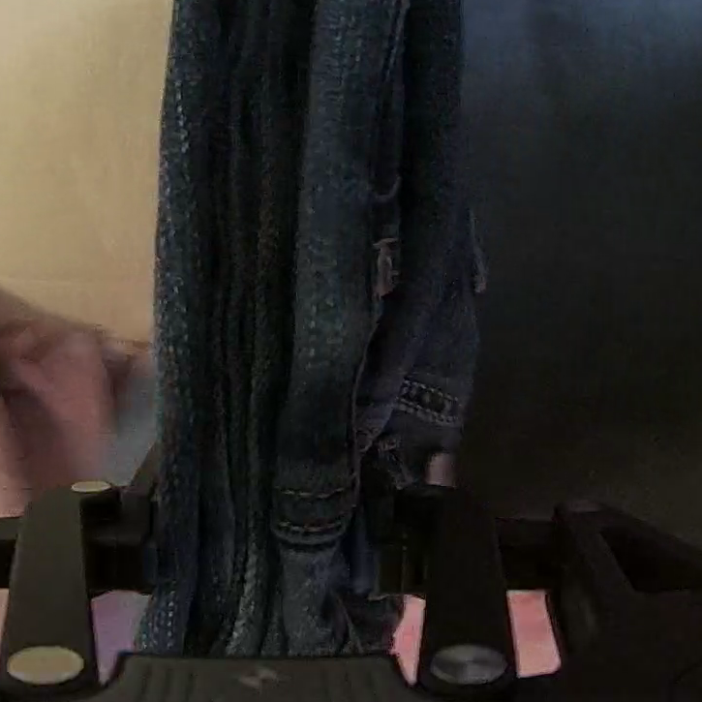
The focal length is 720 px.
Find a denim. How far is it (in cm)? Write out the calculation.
Position in the image: (318, 274)
Edge pixels: (161, 152), (461, 165)
Apparent size = √((461 − 161)² + (165 − 152)²) = 300 px
True size ≈ 4.1 cm
Depth = focal length × true size / apparent size = 720 × 4.1 / 300 = 9.8 cm
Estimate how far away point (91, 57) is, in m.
0.37
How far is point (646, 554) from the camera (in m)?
0.08
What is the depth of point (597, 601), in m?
0.07
